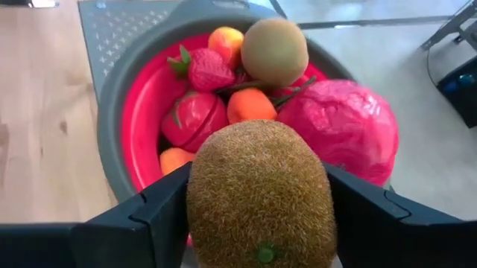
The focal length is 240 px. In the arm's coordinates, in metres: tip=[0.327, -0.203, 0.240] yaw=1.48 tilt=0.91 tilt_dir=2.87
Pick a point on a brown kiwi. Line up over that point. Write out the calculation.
Brown kiwi: pixel (259, 197)
Spot straight below the gripper: (260, 173)
Error right in the image ≈ -0.010 m
Error up in the image ≈ -0.019 m
Image right, in the arm's axes = (cos(yaw), sin(yaw)) = (cos(1.48), sin(1.48)) = (0.091, 0.996)
Image up, in the arm's axes = (-sin(yaw), cos(yaw)) = (-0.996, 0.091)
Move = error right × image right + error up × image up = -0.010 × (0.091, 0.996) + (-0.019) × (-0.996, 0.091) = (0.018, -0.012) m
Target = tip + move = (0.327, -0.203) + (0.018, -0.012) = (0.345, -0.215) m
Distance to move = √(0.018² + (-0.012)²) = 0.022 m
Already lined up (within 0.02 m)? 0.022 ≥ 0.02, so no
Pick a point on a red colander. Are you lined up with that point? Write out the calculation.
Red colander: pixel (145, 104)
Spot straight below the gripper: (260, 173)
Error right in the image ≈ -0.066 m
Error up in the image ≈ 0.066 m
Image right, in the arm's axes = (cos(yaw), sin(yaw)) = (cos(1.48), sin(1.48)) = (0.091, 0.996)
Image up, in the arm's axes = (-sin(yaw), cos(yaw)) = (-0.996, 0.091)
Move = error right × image right + error up × image up = -0.066 × (0.091, 0.996) + 0.066 × (-0.996, 0.091) = (-0.072, -0.060) m
Target = tip + move = (0.327, -0.203) + (-0.072, -0.060) = (0.255, -0.263) m
Distance to move = √((-0.072)² + (-0.060)²) = 0.094 m
Lined up (within 0.02 m)? 0.094 ≥ 0.02, so no
